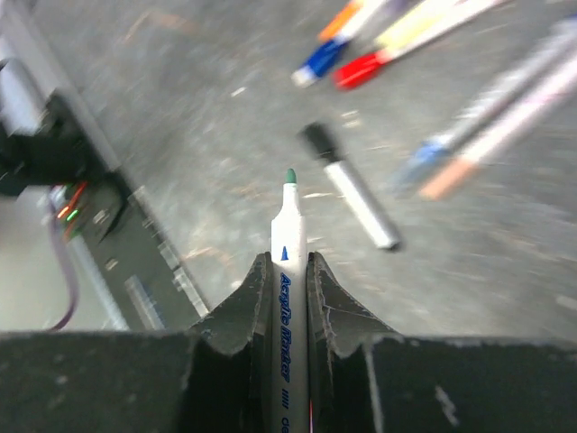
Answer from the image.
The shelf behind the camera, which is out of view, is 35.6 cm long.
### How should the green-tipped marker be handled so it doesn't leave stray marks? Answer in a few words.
By its barrel, tip kept clear

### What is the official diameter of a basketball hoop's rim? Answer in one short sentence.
A basketball hoop's rim is 18 inches (about 46 cm) across.

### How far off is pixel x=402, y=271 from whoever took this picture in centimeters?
About 25.0 cm

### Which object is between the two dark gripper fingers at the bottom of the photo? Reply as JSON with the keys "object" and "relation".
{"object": "white marker with a green tip", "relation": "between the gripper fingers"}

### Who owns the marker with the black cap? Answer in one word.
Unknown

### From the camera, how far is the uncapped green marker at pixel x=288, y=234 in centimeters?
About 13.5 cm

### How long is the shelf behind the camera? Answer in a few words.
35.6 cm long

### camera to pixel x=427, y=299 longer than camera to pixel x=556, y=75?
Yes

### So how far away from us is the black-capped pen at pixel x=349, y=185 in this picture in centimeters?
About 26.1 cm

